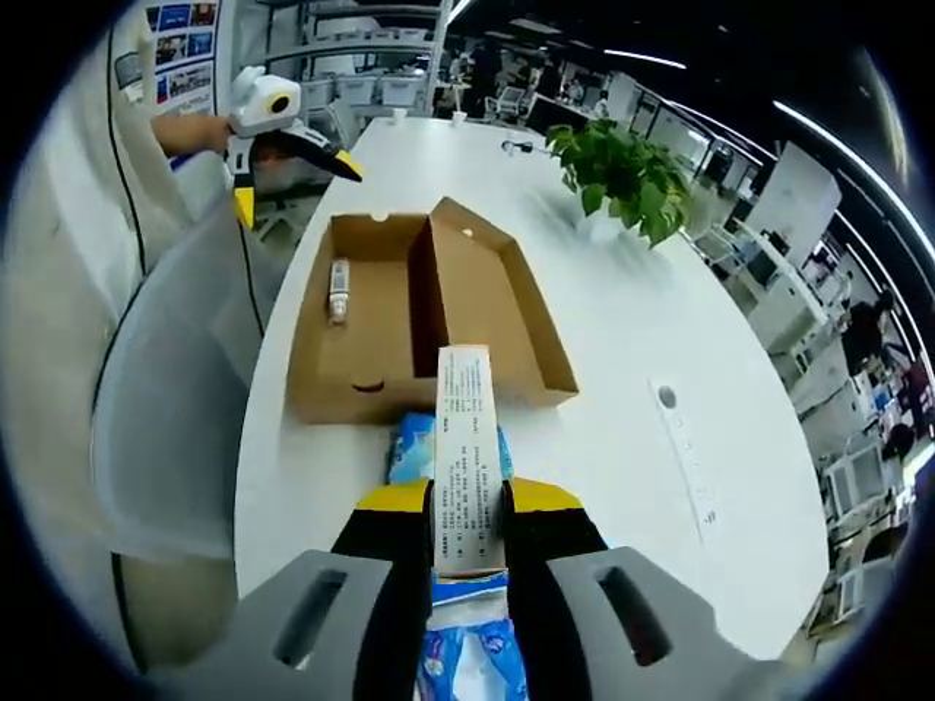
[request] Can you see whether the leafy potted plant located at (621, 168) or the narrow white carton located at (469, 478) is farther from the camera?
[reply] the leafy potted plant
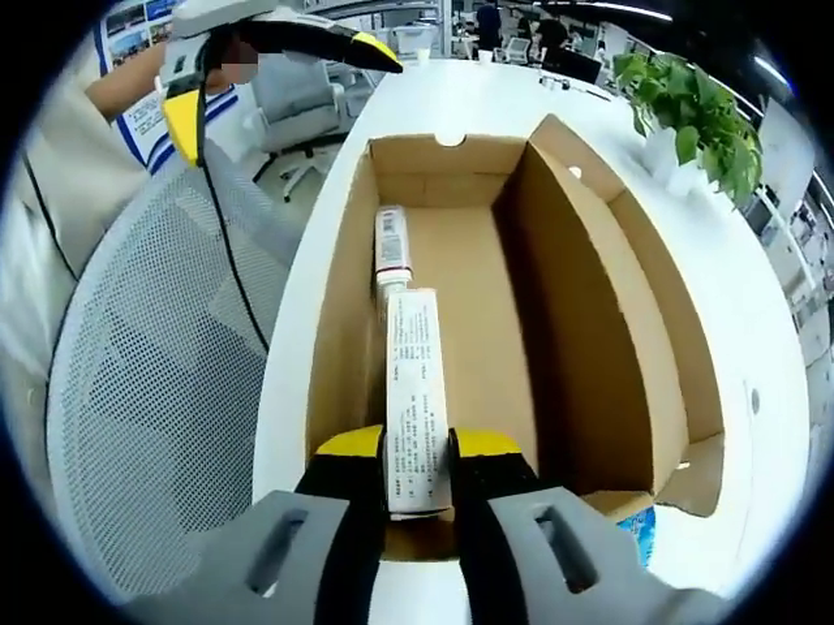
[request] Can you see whether the white carton located at (418, 485) or the box located at (577, 350) is farther from the camera?
[reply] the box
